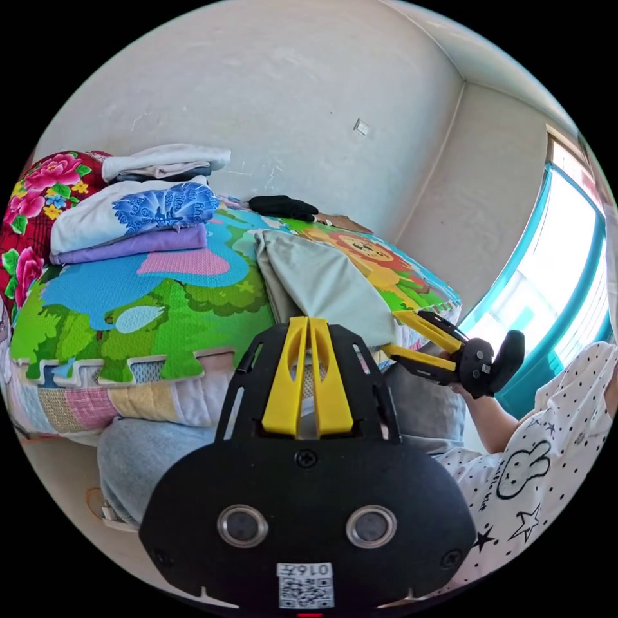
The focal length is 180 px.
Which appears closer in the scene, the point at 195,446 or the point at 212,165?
the point at 195,446

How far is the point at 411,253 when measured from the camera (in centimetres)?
204.5

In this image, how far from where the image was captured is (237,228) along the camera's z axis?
0.57 m

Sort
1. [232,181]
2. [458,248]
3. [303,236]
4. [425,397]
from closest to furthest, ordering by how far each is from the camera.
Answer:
[425,397], [303,236], [232,181], [458,248]

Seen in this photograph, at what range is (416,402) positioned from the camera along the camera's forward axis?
482 millimetres

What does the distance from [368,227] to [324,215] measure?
27.69 inches

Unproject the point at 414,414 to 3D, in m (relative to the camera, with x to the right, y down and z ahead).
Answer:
(0.325, 0.310, 0.460)

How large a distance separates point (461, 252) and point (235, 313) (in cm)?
226.6

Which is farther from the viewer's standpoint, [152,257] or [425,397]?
[425,397]

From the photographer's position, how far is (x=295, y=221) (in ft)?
2.89

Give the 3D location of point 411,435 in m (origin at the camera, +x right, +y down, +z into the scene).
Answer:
(0.304, 0.363, 0.423)

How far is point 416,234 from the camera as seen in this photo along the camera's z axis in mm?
1930

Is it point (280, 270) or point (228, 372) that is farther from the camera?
point (280, 270)

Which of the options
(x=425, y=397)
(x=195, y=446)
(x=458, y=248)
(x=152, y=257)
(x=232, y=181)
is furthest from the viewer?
(x=458, y=248)

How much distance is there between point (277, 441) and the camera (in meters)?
0.05

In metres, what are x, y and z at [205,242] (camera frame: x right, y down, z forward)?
(-0.260, -0.178, 0.381)

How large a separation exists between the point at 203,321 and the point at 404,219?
98.54 inches

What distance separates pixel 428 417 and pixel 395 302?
14.61 inches

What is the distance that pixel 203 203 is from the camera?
1.008ft

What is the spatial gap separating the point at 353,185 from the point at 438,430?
5.759ft

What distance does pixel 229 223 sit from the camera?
59.1cm

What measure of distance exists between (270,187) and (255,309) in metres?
1.18

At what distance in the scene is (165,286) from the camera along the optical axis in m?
0.26
